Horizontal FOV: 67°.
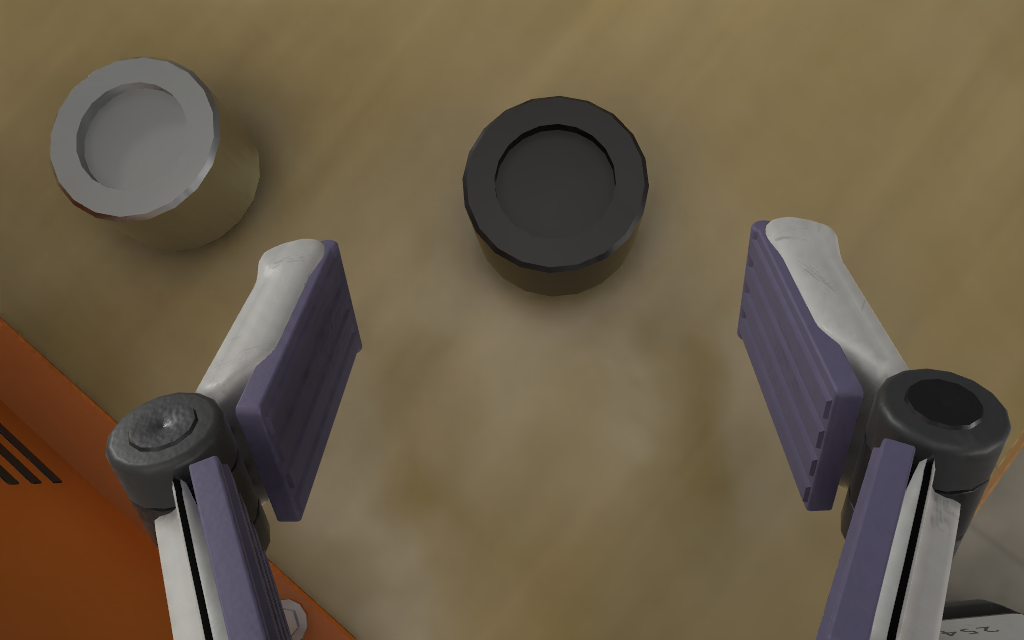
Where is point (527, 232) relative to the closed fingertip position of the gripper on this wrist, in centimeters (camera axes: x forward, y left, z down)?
(3.0, 0.2, -1.8)

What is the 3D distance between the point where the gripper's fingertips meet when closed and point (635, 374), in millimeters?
53

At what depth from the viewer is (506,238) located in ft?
0.537

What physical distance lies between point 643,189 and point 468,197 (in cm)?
3.7

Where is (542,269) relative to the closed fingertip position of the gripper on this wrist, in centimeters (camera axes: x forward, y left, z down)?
(2.6, -0.1, -0.9)

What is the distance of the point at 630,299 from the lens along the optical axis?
7.28 inches

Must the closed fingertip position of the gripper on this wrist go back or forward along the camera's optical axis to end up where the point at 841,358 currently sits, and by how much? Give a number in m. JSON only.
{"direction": "back", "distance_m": 0.033}

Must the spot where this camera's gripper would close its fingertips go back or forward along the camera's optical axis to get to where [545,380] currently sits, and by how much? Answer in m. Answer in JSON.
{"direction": "forward", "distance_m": 0.046}

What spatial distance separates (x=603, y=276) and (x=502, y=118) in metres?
0.042

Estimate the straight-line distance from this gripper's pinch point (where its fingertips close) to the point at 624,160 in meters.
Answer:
0.047

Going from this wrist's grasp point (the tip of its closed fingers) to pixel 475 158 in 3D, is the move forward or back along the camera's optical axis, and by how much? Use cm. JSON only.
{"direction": "forward", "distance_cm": 3.1}

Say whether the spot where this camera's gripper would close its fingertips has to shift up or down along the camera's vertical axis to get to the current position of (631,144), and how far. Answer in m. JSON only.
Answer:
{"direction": "up", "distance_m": 0.036}

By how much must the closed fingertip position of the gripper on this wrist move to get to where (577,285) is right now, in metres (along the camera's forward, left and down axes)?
(0.040, -0.009, -0.007)

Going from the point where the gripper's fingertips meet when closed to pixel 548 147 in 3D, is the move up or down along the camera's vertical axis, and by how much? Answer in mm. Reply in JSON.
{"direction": "up", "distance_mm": 37}

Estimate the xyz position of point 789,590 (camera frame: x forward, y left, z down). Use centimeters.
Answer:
(17.0, -6.1, 6.0)

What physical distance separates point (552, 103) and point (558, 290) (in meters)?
0.042

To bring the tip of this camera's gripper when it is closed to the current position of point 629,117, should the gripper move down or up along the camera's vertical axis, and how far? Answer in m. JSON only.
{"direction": "up", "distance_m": 0.049}

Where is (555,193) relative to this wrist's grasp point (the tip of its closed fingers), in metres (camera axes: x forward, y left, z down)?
(0.032, -0.004, -0.026)

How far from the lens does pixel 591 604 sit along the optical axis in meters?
0.173

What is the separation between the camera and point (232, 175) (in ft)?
0.597
